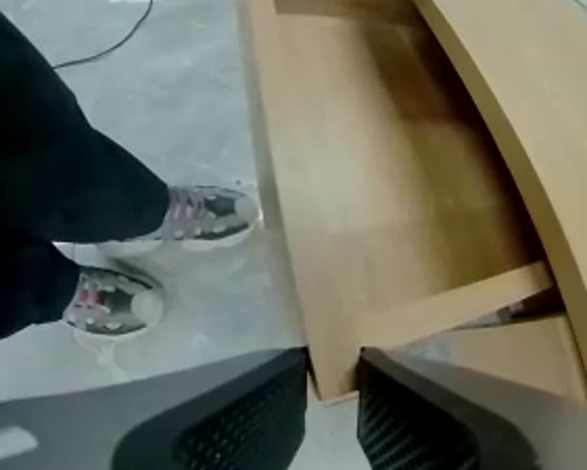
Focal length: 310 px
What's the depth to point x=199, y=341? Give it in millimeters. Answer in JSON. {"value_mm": 506}
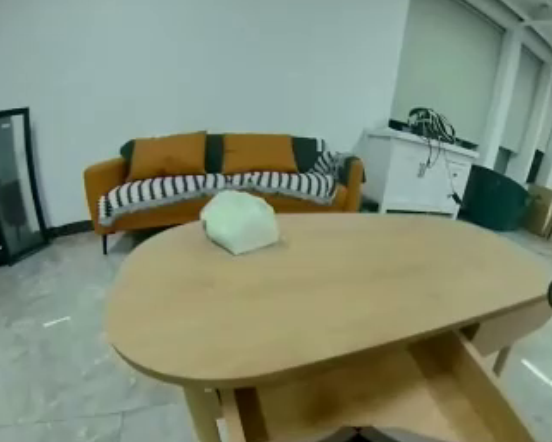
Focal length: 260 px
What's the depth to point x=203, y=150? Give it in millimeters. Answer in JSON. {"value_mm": 1884}
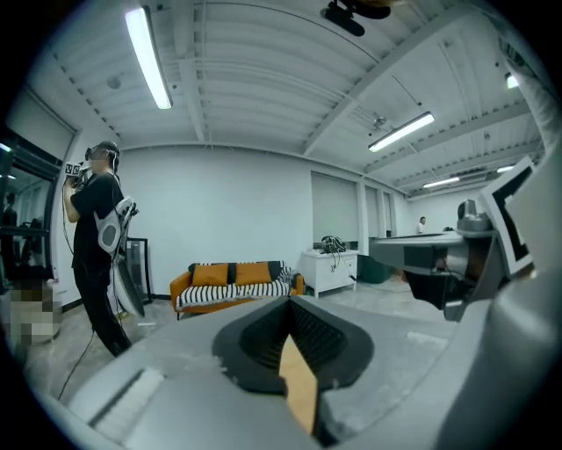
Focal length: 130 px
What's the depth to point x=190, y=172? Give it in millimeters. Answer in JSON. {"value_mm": 1795}
